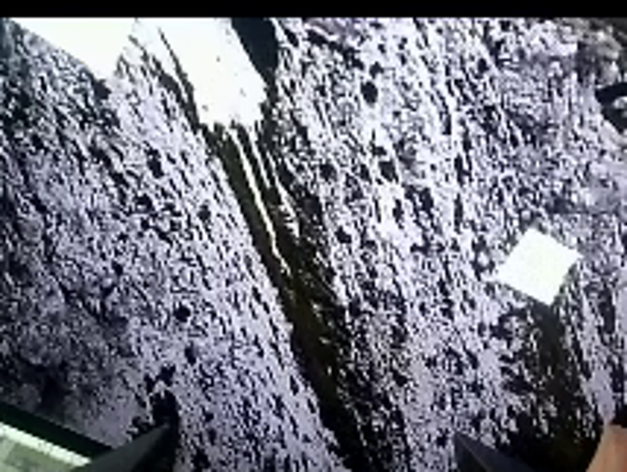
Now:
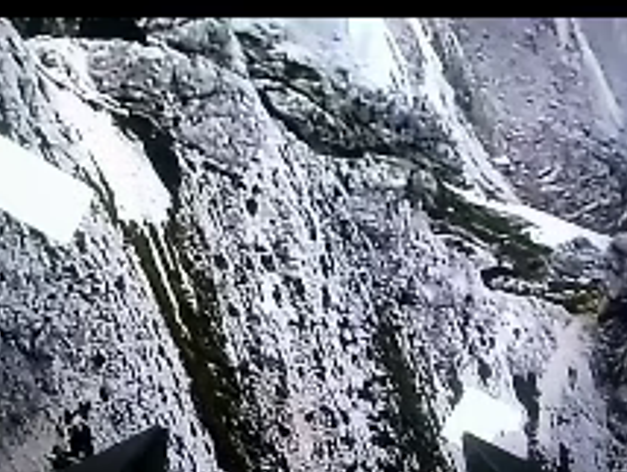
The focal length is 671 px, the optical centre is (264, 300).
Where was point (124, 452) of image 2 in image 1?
on the gripper
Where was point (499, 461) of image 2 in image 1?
on the gripper
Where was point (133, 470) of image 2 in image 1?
on the gripper
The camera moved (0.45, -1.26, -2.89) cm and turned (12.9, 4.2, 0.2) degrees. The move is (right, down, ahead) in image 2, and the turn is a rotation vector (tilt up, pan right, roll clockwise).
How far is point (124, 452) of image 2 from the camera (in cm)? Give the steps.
In image 1: it moves with the camera, so can't triangulate
Depth by eye ≈ 13.7 cm
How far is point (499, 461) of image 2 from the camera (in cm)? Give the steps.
In image 1: it moves with the camera, so can't triangulate
Depth by eye ≈ 13.7 cm
